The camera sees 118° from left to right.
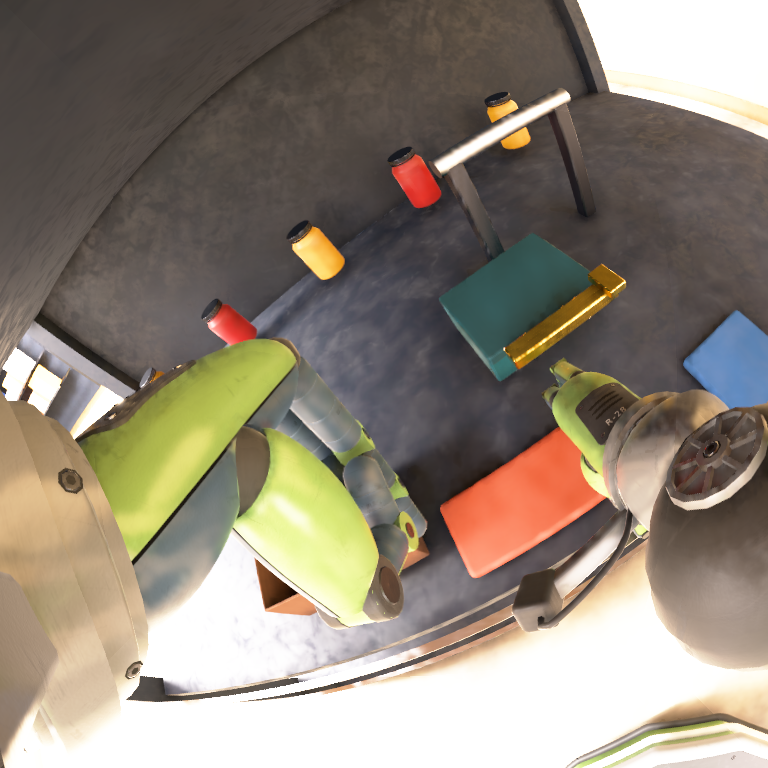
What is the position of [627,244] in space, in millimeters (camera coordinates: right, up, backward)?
(340, 195, -418)

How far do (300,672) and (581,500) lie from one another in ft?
1.259

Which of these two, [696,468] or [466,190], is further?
[466,190]

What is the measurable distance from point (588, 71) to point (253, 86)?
0.828 meters

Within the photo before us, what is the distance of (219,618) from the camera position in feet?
1.512

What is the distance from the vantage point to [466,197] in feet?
1.351

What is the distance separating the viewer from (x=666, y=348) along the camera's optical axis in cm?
32.8

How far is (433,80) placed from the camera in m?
0.622

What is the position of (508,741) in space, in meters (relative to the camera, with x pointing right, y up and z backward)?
(0.292, -0.840, -0.552)

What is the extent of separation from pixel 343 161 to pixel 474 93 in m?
0.354

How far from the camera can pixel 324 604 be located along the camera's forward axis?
0.088 meters

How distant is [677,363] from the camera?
31.3 centimetres

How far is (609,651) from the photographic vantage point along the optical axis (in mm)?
571

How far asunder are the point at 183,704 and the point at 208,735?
1082 mm

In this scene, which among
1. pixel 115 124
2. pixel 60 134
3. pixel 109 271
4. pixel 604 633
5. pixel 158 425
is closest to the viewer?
pixel 158 425

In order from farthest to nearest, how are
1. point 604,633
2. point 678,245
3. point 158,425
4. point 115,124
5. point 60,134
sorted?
1. point 604,633
2. point 678,245
3. point 115,124
4. point 60,134
5. point 158,425

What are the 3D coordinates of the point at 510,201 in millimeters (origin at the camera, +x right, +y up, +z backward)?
(231, 334, -600)

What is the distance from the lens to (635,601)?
0.602 m

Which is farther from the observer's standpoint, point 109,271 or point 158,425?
point 109,271

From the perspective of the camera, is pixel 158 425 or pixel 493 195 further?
pixel 493 195

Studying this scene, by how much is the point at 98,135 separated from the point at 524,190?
2.161 feet

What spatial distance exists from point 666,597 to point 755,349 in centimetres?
37.9

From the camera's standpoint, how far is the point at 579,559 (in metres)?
0.137
